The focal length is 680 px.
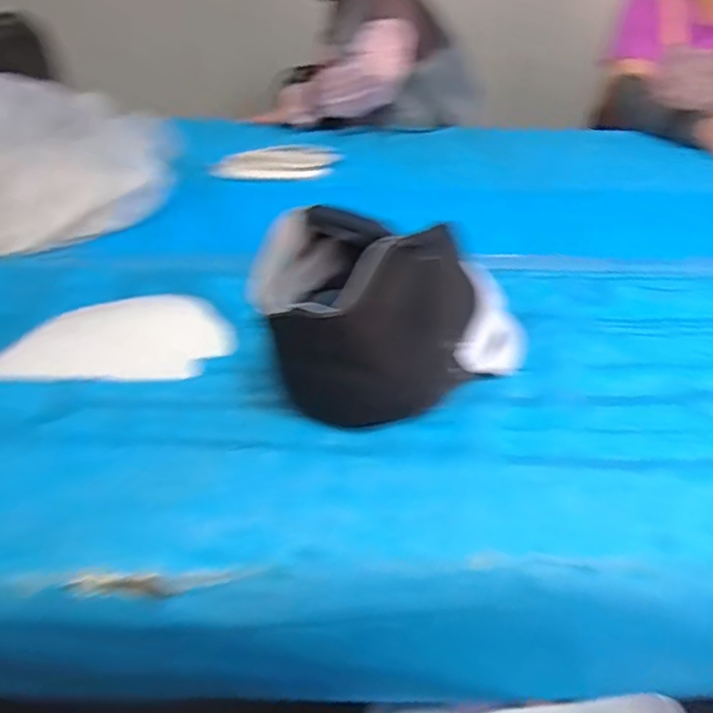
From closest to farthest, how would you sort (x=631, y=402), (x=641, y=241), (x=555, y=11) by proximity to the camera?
(x=631, y=402) < (x=641, y=241) < (x=555, y=11)

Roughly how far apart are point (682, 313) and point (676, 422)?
0.215 m

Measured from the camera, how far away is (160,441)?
608 mm

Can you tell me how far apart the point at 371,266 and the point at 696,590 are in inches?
13.66

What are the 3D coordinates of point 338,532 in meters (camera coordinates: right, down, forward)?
(-0.010, 0.128, 0.508)

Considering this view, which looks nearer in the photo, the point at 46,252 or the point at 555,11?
the point at 46,252

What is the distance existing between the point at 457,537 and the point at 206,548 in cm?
17.9

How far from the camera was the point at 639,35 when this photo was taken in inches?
61.72

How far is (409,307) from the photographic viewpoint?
567 mm

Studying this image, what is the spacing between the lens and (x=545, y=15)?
5.566ft

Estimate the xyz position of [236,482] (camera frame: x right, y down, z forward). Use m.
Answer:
(-0.092, 0.099, 0.558)

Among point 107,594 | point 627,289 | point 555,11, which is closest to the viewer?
point 107,594

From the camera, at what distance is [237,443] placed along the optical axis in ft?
1.989

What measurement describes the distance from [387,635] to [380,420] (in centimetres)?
17.3

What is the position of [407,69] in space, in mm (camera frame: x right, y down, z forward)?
(107, -571, 1329)

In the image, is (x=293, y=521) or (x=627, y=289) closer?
(x=293, y=521)

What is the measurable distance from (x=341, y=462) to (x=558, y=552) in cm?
19.1

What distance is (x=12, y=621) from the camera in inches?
19.29

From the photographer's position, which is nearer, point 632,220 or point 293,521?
point 293,521

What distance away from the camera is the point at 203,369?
0.695 m

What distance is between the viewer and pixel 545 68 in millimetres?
1773

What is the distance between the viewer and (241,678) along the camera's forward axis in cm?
55.5

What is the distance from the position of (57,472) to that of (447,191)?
704 mm
